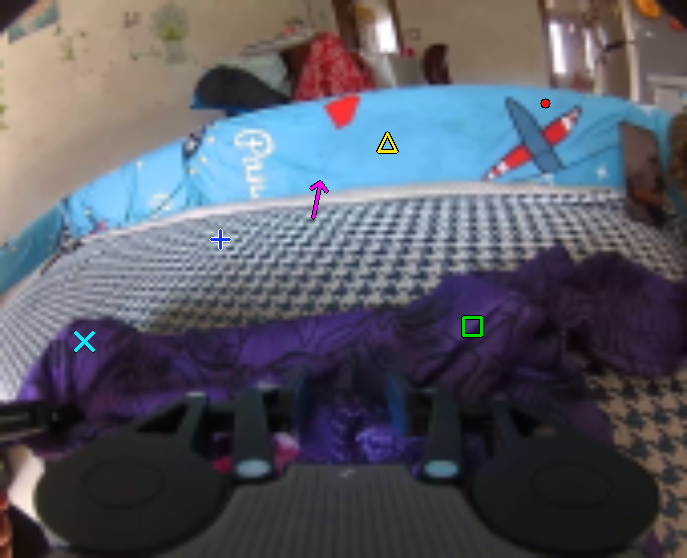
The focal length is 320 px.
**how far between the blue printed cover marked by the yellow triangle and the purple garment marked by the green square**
It comes to 37.9 cm.

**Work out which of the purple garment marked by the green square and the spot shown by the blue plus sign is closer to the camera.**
the purple garment marked by the green square

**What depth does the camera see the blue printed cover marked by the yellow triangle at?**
The blue printed cover marked by the yellow triangle sits about 45.1 cm away.

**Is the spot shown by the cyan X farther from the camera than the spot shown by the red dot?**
No.

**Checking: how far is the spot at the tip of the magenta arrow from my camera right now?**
Maybe 50.9 cm.

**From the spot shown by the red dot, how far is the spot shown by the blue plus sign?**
About 54.9 cm apart.

